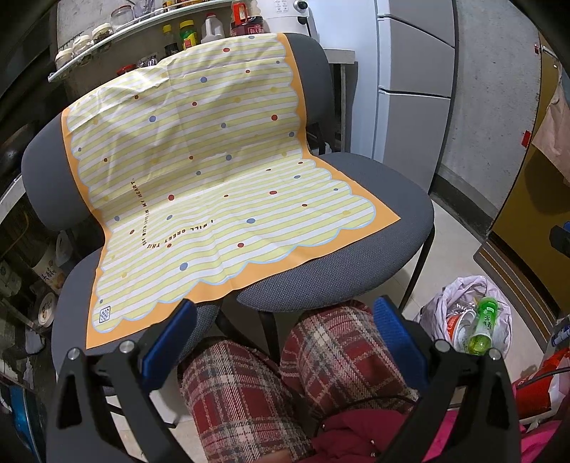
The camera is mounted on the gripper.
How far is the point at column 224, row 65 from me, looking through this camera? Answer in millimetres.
359 mm.
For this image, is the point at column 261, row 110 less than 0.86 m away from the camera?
Yes.
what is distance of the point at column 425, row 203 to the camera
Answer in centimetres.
36.1 cm.
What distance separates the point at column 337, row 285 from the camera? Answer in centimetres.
27.9 cm.
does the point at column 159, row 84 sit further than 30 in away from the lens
No.
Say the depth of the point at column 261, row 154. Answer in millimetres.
516 mm.
